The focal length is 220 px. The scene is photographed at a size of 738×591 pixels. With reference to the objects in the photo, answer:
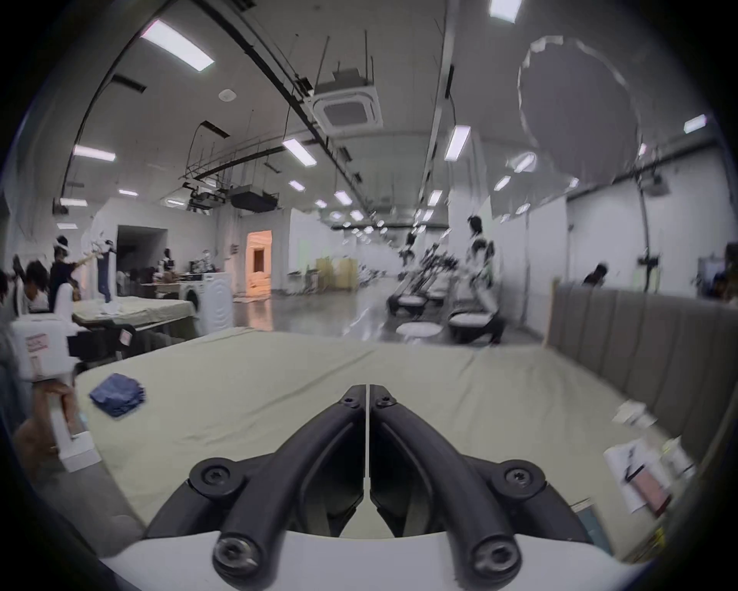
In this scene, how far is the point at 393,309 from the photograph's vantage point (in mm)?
3919

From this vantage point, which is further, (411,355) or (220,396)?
(411,355)

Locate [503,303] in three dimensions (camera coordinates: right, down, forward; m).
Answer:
(2.520, 0.145, 3.589)

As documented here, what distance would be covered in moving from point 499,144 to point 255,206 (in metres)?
8.282

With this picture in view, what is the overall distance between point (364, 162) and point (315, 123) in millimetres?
3829

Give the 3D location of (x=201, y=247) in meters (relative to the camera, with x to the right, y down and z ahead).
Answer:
(-5.806, -1.646, 5.972)

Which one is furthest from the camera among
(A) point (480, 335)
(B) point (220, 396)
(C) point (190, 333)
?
(A) point (480, 335)

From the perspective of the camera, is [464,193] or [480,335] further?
[464,193]

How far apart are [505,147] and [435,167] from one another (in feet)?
8.391

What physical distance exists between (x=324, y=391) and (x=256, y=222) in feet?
26.422

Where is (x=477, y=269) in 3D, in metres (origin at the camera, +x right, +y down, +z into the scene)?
(1.225, -0.291, 2.262)

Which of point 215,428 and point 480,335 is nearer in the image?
point 215,428

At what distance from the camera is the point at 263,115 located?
3870 millimetres

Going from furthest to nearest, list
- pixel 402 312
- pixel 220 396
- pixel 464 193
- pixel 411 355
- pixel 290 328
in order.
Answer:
1. pixel 464 193
2. pixel 402 312
3. pixel 290 328
4. pixel 411 355
5. pixel 220 396

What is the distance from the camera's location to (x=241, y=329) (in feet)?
4.189

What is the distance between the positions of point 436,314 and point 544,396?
362.8 centimetres

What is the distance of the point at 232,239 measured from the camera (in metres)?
6.773

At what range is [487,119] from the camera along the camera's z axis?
3.996 metres

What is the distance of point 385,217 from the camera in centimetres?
840.3

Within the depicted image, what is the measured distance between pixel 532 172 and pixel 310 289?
9263mm

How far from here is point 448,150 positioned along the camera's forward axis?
367.0cm

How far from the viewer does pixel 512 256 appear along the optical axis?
10.513 feet

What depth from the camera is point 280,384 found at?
646mm
